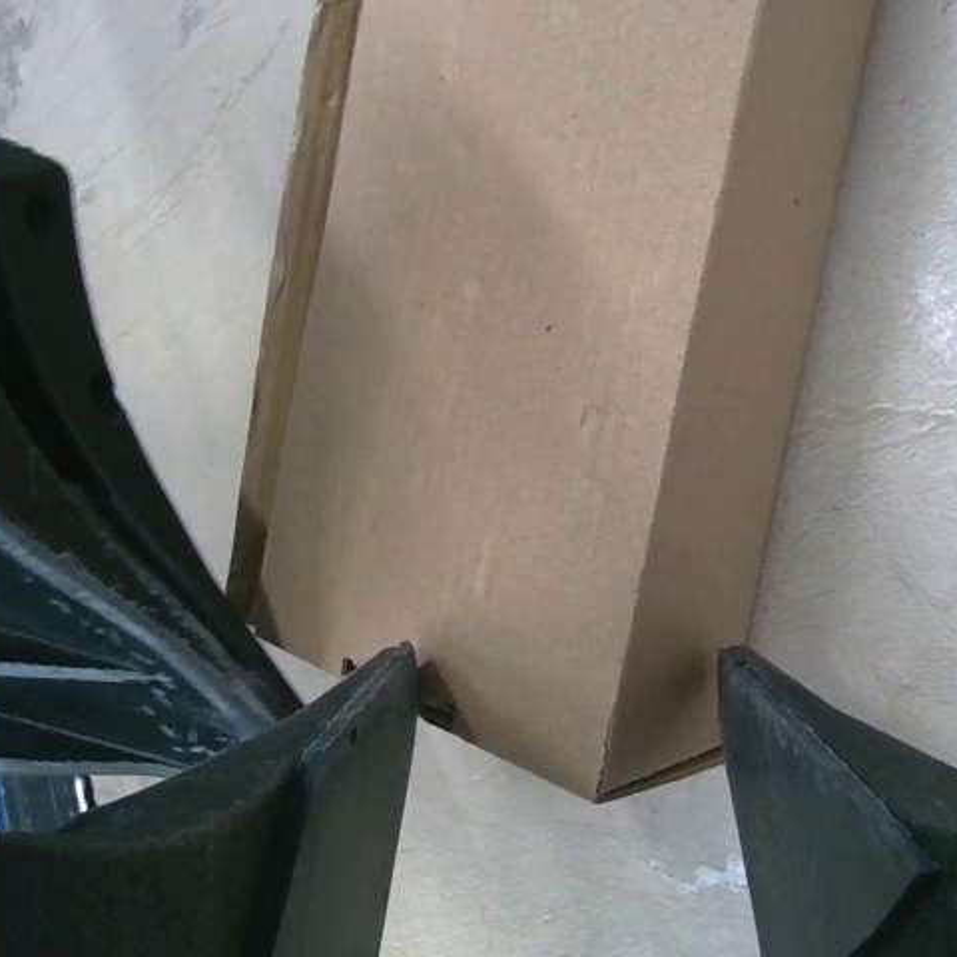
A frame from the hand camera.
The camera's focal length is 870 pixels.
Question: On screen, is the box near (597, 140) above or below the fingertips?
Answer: above

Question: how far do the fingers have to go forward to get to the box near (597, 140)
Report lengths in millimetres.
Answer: 55

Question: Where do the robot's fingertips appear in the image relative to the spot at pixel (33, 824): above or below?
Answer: above

